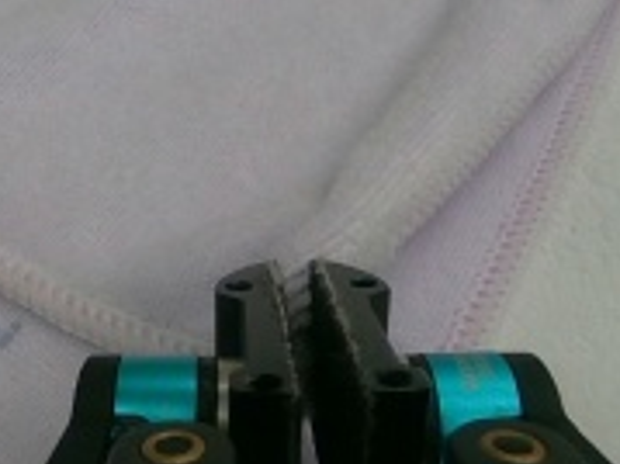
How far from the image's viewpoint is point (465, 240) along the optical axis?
136 millimetres

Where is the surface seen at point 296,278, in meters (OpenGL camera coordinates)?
(-0.002, -0.007, -0.112)

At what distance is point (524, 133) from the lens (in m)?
0.156

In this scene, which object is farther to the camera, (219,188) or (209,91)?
(209,91)

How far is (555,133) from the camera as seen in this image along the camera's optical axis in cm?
15.7

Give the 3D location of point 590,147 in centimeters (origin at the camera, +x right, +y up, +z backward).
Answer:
(5.4, 1.6, -15.5)

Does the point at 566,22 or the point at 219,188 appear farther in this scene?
the point at 566,22

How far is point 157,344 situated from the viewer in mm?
106

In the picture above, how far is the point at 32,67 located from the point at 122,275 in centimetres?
6.0

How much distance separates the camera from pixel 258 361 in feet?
0.270

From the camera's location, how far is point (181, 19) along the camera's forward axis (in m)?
0.165

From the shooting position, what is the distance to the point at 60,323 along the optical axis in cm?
10.6

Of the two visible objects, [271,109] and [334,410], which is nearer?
[334,410]

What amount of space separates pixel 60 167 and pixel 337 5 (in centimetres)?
7.5

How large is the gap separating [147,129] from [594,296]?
8.5cm

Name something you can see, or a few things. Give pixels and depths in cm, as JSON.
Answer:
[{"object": "cloth", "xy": [57, 77], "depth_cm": 14.8}]

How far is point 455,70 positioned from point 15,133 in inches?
3.46

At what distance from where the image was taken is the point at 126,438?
68mm
